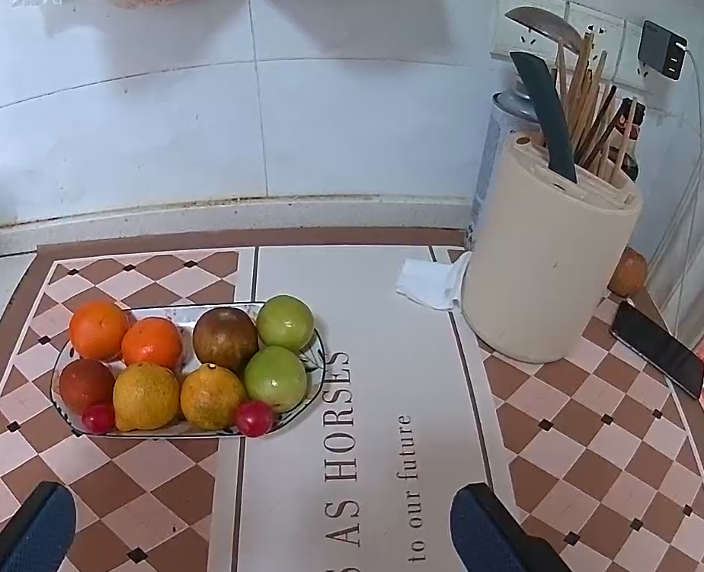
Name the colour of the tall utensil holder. Cream or beige
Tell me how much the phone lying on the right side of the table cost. I can't tell the phone's price from the photo.
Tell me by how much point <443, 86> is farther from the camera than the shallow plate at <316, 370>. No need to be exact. ~8 cm
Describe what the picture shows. A tray of assorted fruit sits on a table with a checked pattern and printed lettering, near a container of chopsticks and utensils, a phone and a white tiled wall, with two dark gripper fingers at the bottom edge.
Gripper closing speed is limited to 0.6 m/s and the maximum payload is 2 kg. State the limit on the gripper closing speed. The gripper closing speed is limited to 0.6 m/s.
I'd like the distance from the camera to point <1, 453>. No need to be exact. ~35 cm
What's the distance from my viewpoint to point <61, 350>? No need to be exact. ~45 cm
